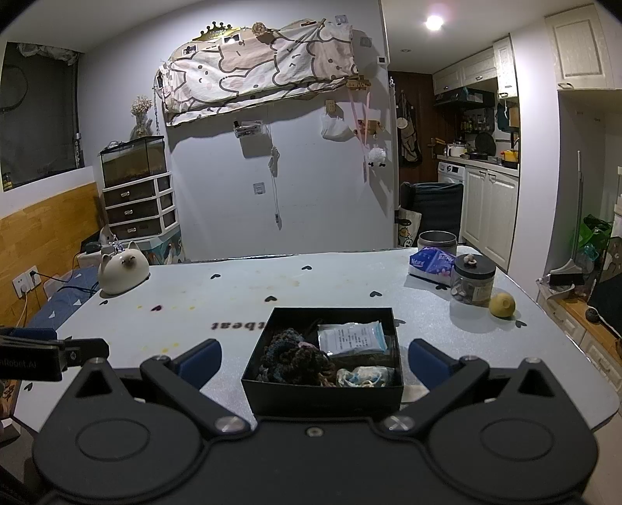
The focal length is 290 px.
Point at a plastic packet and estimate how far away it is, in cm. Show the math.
Pixel: (346, 339)
Opposite edges: (319, 341), (383, 336)
Span in pixels = sqrt((383 - 319)^2 + (341 - 336)^2) = 64 px
True span ≈ 9.5 cm
Distance = focal length * true span / span in pixels = 290 * 9.5 / 64 = 43.0 cm
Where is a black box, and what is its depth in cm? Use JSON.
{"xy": [268, 398], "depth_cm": 33.1}
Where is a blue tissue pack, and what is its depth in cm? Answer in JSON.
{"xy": [430, 263], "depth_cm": 63.9}
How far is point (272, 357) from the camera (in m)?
0.348
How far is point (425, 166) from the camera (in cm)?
313.8
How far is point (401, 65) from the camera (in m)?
2.489
